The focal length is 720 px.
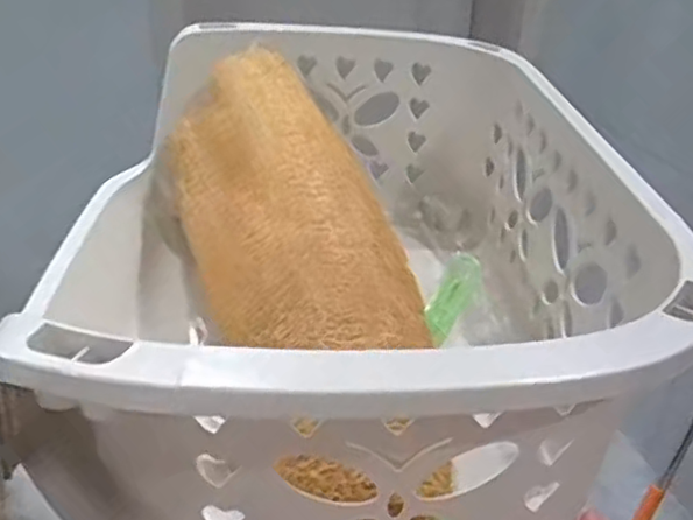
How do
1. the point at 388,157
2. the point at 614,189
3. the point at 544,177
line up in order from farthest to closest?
the point at 388,157
the point at 544,177
the point at 614,189

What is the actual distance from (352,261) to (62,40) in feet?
3.924

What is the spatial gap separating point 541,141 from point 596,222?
0.098 meters

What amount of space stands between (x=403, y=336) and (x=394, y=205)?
11.30 inches

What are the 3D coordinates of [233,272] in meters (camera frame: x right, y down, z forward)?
(-0.049, 0.005, 0.333)

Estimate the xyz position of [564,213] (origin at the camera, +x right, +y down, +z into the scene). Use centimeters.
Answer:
(11.4, -2.4, 36.7)

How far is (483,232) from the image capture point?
49.7cm

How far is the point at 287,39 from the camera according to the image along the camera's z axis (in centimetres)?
50.9

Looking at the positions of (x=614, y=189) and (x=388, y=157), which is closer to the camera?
(x=614, y=189)

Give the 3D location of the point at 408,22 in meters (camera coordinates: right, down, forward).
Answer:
(0.172, -0.631, 1.921)

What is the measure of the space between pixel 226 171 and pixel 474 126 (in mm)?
205

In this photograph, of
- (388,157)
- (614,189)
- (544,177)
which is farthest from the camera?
(388,157)

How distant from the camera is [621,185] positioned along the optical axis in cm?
30.4

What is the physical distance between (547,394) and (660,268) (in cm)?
10.5

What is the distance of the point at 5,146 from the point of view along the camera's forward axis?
140.7 cm

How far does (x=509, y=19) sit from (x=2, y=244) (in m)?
1.326

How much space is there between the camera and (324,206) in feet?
1.078

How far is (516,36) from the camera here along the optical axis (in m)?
1.934

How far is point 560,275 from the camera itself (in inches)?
14.36

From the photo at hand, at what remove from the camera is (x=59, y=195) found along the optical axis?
143.9 centimetres

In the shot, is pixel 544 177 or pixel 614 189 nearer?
pixel 614 189

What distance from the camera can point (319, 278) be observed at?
295 mm
